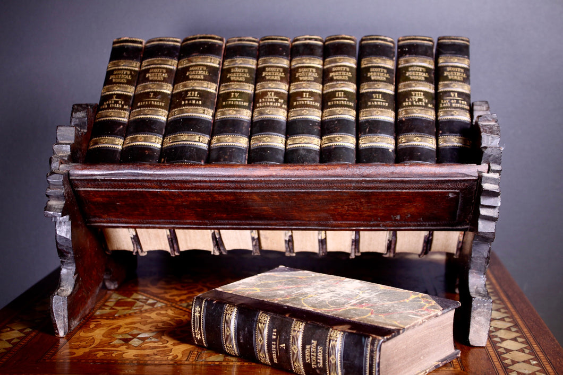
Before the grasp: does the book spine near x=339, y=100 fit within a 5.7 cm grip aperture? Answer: Yes.
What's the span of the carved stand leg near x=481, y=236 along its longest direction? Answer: close to 22.5 cm
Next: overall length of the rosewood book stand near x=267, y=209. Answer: That's around 43.0 cm.
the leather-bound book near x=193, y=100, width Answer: roughly 4.5 cm
